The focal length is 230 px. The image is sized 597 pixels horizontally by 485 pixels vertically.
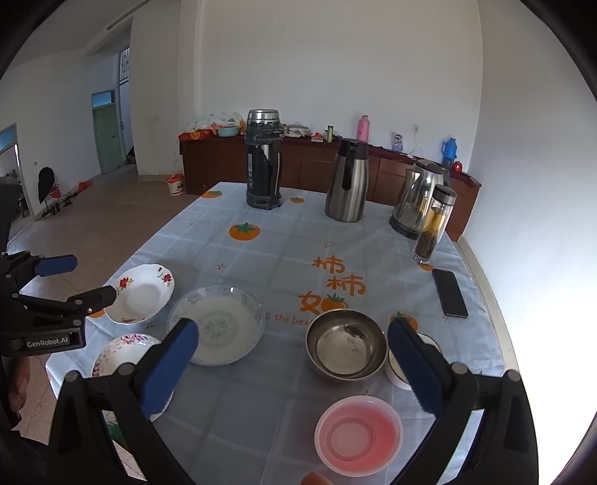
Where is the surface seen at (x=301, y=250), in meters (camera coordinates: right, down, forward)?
(0.024, -0.011, 0.584)

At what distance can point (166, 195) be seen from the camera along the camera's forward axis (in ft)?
9.53

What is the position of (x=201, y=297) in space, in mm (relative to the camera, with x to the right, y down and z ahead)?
(-177, 82, 419)

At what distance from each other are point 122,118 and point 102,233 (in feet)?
15.59

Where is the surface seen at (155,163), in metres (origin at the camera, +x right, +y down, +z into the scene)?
(-2.353, -1.581, 3.197)

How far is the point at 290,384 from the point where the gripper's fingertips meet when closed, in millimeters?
245

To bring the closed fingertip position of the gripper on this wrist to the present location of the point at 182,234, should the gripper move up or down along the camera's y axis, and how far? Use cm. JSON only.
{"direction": "up", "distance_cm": 9.8}

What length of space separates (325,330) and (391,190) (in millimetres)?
2234

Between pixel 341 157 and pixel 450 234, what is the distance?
235.1 centimetres

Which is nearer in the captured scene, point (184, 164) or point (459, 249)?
point (459, 249)

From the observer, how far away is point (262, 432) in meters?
0.25

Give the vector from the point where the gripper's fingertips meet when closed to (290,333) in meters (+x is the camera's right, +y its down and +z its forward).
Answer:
(-0.004, 0.102, 0.260)

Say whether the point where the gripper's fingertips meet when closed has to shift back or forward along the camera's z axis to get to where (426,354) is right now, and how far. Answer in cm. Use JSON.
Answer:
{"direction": "back", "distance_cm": 5.3}

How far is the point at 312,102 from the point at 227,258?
8.133ft

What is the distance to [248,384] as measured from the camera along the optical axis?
0.31m

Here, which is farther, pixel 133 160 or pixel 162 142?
pixel 133 160

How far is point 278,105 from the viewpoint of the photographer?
2329mm

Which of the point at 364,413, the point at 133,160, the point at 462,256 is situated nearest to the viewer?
the point at 364,413

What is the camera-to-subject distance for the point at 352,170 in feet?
1.92

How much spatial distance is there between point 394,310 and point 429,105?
2640 mm

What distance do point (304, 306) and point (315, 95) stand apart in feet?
8.55

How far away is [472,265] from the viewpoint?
183.3 centimetres

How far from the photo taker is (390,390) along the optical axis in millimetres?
298

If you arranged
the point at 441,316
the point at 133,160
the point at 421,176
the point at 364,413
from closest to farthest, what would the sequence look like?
the point at 364,413, the point at 441,316, the point at 421,176, the point at 133,160

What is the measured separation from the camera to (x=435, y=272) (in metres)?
0.53

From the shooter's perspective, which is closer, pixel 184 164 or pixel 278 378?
pixel 278 378

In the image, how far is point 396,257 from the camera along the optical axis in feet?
1.91
